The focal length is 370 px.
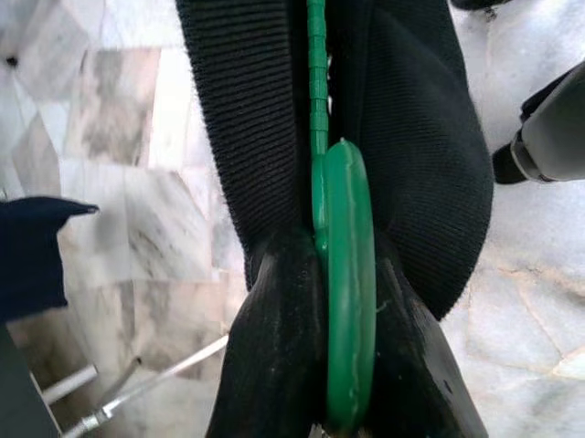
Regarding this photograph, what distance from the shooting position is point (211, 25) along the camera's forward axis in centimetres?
7.3

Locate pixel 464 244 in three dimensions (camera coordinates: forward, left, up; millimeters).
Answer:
(94, -43, -7)

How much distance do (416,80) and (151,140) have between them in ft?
3.257

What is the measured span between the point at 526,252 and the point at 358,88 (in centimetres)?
67.4

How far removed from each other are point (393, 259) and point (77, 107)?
4.171 ft

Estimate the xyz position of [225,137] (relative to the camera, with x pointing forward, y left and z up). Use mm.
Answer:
(80, 15, 17)

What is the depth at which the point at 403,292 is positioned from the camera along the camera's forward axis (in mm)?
63

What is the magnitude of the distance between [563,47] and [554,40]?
0.059 ft

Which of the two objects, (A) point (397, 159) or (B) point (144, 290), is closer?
(A) point (397, 159)

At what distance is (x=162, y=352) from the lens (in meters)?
1.138

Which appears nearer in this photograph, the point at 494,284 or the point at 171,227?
the point at 494,284

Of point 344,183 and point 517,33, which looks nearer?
point 344,183

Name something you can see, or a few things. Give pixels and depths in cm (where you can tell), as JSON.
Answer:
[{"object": "flat green hanger", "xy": [345, 274]}, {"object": "black ribbed garment", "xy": [411, 136], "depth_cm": 10.5}]

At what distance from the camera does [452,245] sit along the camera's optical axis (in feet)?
0.303

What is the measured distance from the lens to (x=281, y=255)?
0.227 feet

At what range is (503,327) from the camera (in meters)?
0.687

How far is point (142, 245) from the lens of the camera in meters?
1.085

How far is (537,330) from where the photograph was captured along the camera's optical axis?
662 millimetres
